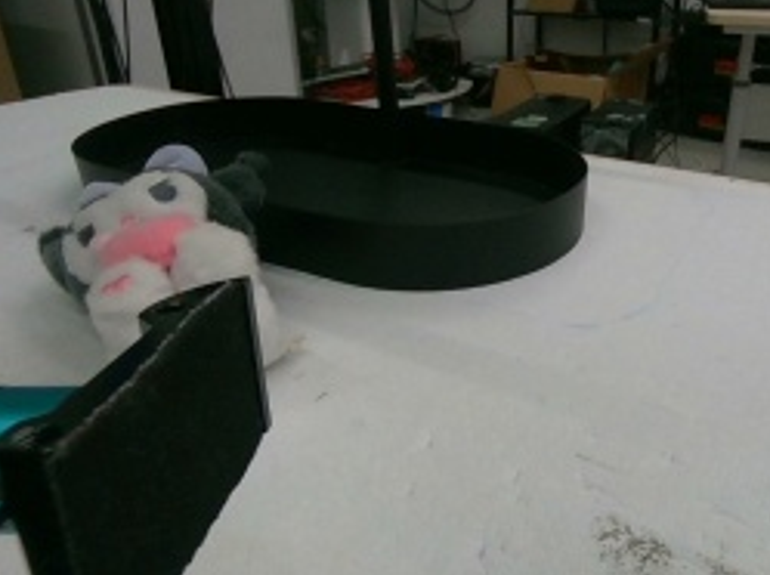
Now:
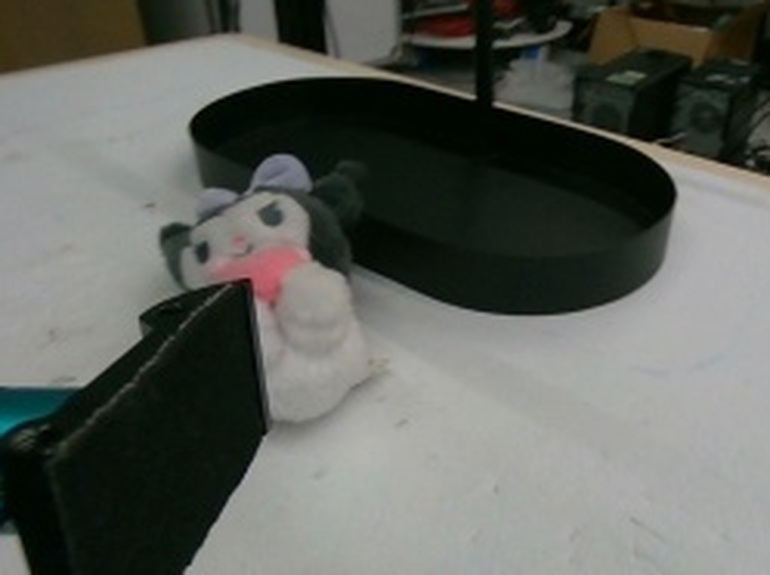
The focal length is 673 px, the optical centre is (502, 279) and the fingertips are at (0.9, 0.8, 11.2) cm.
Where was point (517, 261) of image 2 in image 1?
[434, 230]
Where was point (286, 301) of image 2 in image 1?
[181, 261]
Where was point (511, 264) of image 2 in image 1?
[428, 234]
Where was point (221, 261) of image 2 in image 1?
[107, 235]
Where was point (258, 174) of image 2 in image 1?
[148, 164]
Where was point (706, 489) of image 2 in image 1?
[649, 420]
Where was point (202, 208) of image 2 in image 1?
[85, 198]
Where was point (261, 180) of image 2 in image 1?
[152, 167]
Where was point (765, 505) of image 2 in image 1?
[710, 427]
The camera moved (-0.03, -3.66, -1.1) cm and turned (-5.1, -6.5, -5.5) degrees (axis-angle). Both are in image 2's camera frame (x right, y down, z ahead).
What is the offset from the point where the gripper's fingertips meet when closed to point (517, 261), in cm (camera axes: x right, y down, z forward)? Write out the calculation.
Match in image 1: (434, 230)
Lens distortion: small
Without the rotation = (434, 230) rotated by (5.1, 6.5, 5.5) degrees = (518, 167)
Parallax in y = 167 − 261 = -94 px
Pixels from centre = 167 − 279 = -112 px
Depth = (focal length × move down − pixels from centre × move ahead) / parallax = (673 × (-3.66) − (-112) × (-1.1)) / (-94) = (-2463.18 − 123.2) / (-94) = -2586.38 / (-94) = 27.5 cm
Right of the camera = (x − centre x) × depth / focal length = (517 − 502) × 27.5 / 673 = 0.6 cm
Down from the camera = (y − centre y) × depth / focal length = (261 − 279) × 27.5 / 673 = -0.7 cm
Offset = (right, down, depth) − fingertips = (0.6, -0.7, 27.5) − (0.9, 0.8, 11.2) = (-0.3, -1.5, 16.3) cm
Between the fingers? no
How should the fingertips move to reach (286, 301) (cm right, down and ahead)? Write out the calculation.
Match in image 1: (181, 261)
Lens distortion: small
Without the rotation = (181, 261) rotated by (5.1, 6.5, 5.5) degrees = (274, 177)
Parallax in y = 177 − 301 = -124 px
Pixels from centre = 177 − 279 = -102 px
Depth = (focal length × move down − pixels from centre × move ahead) / parallax = (673 × (-3.66) − (-102) × (-1.1)) / (-124) = (-2463.18 − 112.2) / (-124) = -2575.38 / (-124) = 20.8 cm
Right of the camera = (x − centre x) × depth / focal length = (286 − 502) × 20.8 / 673 = -6.7 cm
Down from the camera = (y − centre y) × depth / focal length = (301 − 279) × 20.8 / 673 = 0.7 cm
Offset = (right, down, depth) − fingertips = (-6.7, 0.7, 20.8) − (0.9, 0.8, 11.2) = (-7.6, -0.1, 9.6) cm
Between the fingers? no
